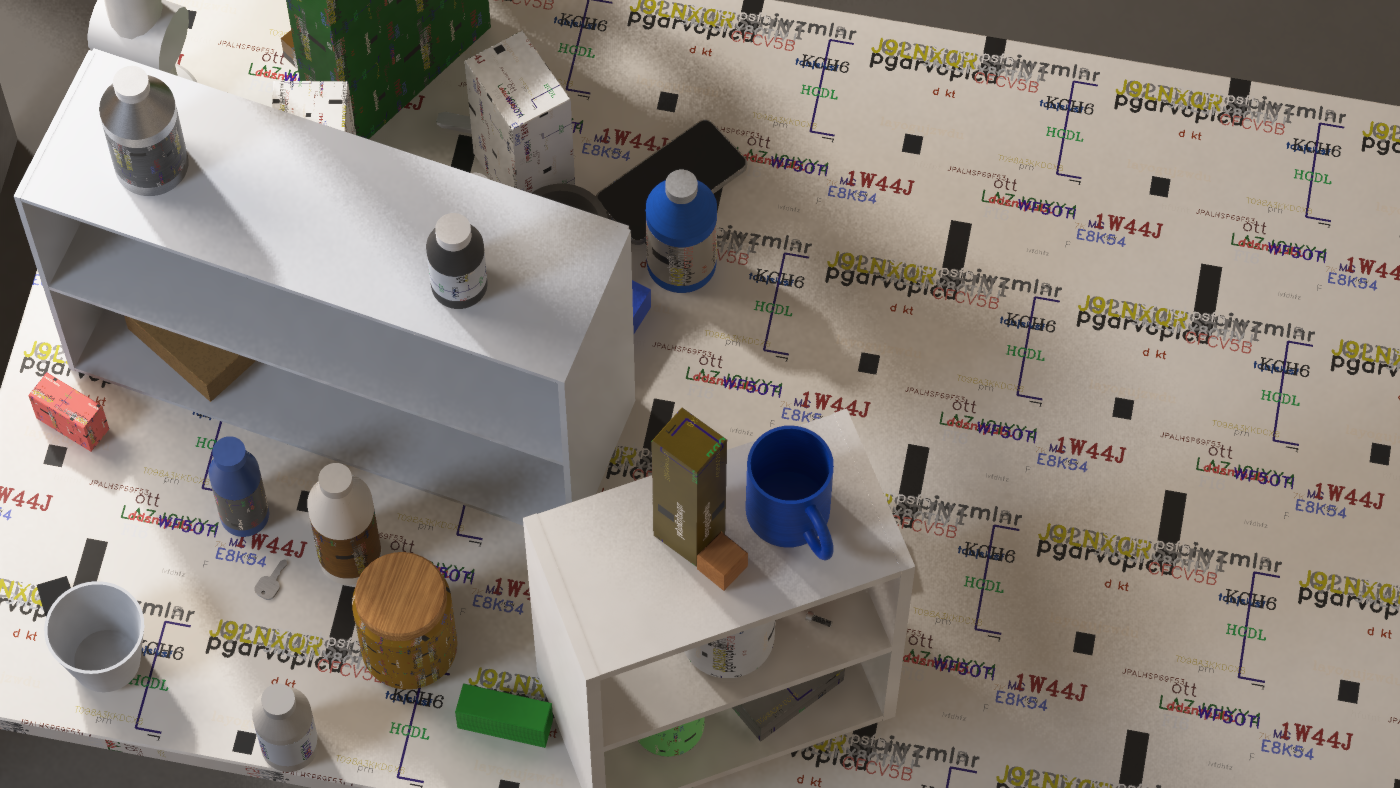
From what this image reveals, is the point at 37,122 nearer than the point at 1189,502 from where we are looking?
No

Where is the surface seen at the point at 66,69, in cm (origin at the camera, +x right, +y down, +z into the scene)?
(-74.5, -38.2, 456.2)

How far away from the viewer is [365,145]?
3432 mm

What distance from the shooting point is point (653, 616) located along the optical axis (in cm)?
323.2

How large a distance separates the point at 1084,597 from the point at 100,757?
1173 millimetres

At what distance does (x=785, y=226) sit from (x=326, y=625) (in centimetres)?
60.3

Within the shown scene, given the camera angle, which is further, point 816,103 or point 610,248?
point 816,103

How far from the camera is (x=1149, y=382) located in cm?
371.4

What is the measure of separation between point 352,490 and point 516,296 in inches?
10.34

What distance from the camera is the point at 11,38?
458.0cm

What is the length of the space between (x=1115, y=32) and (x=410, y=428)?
1.27m

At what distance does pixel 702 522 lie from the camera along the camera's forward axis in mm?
3183

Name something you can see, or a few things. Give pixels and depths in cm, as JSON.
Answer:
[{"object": "cup", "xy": [96, 634], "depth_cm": 359.2}, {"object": "box", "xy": [69, 411], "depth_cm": 364.0}]

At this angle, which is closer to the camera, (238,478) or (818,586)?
(818,586)

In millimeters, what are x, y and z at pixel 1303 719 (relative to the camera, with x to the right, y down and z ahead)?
(555, 299, 3563)

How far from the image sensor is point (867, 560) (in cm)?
325.5

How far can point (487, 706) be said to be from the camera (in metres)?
3.52

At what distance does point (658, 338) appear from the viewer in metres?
3.73
